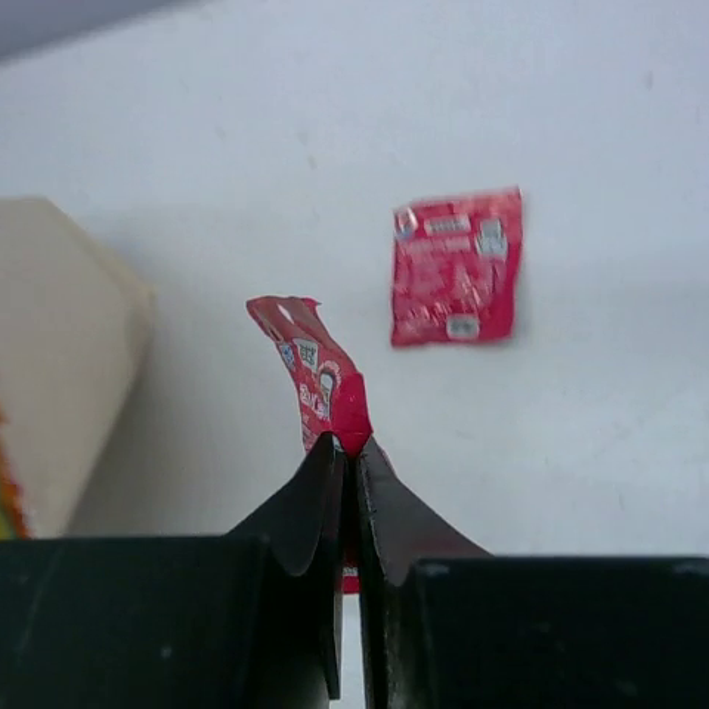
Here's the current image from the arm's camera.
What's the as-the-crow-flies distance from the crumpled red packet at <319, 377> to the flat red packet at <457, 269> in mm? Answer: Approx. 276 mm.
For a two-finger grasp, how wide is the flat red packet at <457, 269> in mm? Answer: Approx. 90 mm.
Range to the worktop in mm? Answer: Approx. 383 mm.
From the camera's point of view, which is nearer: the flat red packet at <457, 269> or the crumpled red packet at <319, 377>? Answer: The crumpled red packet.
